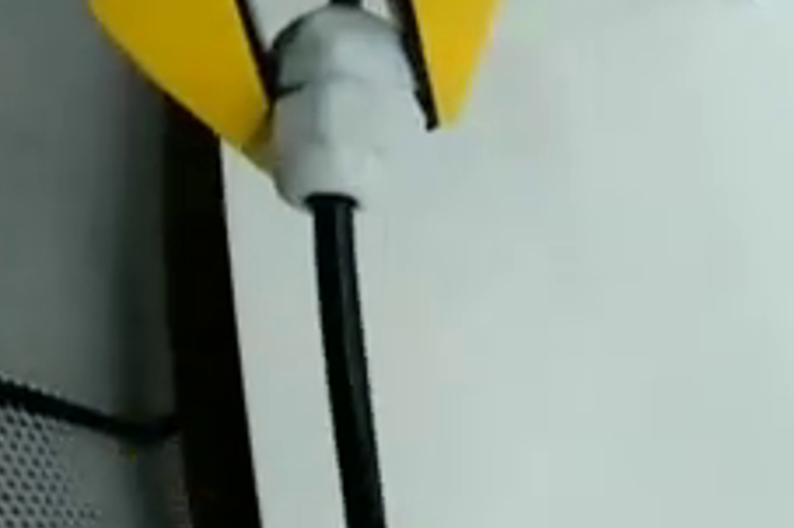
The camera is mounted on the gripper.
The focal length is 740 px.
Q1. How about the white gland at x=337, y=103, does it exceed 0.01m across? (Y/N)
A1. Y

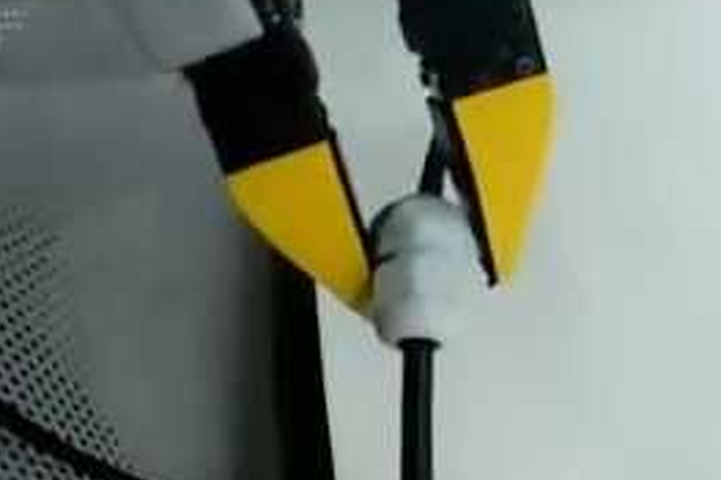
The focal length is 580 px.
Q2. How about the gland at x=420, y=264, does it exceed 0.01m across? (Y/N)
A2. Y

